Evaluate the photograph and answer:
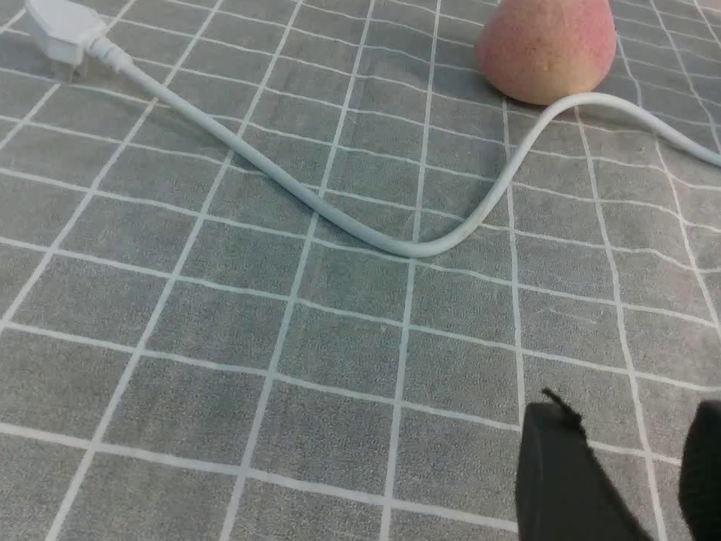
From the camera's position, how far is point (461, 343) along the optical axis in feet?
0.88

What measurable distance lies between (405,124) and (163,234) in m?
0.16

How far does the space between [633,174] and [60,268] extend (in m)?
0.32

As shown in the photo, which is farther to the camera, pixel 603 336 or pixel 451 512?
pixel 603 336

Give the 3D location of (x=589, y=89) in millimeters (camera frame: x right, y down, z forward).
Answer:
(135, -107, 403)

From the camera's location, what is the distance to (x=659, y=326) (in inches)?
12.07

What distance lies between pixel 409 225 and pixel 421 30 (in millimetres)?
218

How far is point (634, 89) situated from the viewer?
48.0 cm

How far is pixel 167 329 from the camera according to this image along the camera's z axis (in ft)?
0.77

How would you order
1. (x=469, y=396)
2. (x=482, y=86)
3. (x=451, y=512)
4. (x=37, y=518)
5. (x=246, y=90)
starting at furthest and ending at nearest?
(x=482, y=86) → (x=246, y=90) → (x=469, y=396) → (x=451, y=512) → (x=37, y=518)

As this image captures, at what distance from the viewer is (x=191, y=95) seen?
0.34 m

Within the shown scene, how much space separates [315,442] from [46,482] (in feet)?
0.26

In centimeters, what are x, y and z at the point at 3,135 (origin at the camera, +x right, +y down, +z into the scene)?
(-14.9, -5.6, 28.7)

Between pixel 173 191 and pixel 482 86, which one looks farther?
pixel 482 86

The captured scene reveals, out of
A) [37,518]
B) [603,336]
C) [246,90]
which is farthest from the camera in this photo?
[246,90]

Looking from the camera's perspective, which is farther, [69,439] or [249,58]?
[249,58]

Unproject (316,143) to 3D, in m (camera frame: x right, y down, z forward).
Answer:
(-0.022, -0.064, 0.343)

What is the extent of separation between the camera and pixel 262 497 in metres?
0.20

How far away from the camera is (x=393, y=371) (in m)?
0.25

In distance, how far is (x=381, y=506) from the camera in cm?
20.9

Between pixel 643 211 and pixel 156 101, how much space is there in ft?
0.86

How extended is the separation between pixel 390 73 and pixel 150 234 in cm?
20.9

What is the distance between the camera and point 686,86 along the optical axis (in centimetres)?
50.9
